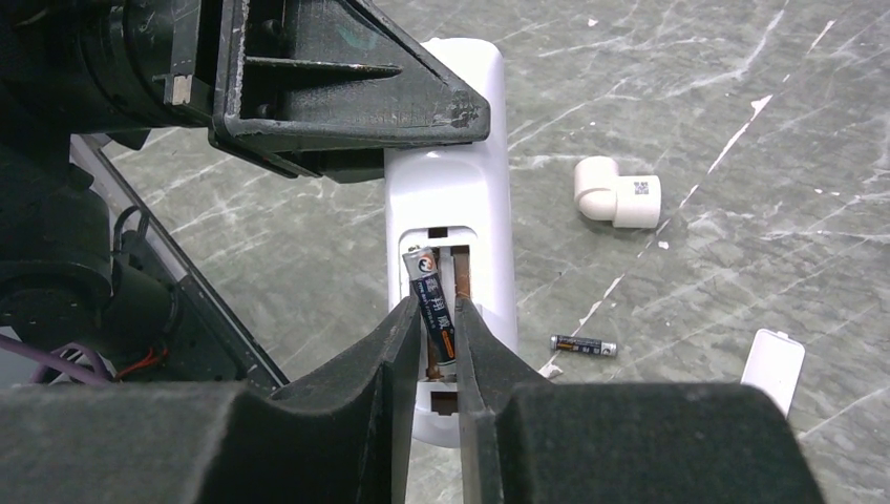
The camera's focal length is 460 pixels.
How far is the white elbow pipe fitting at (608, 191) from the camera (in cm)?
31.0
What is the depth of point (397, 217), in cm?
15.5
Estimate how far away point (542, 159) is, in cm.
38.6
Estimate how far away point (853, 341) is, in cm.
28.0
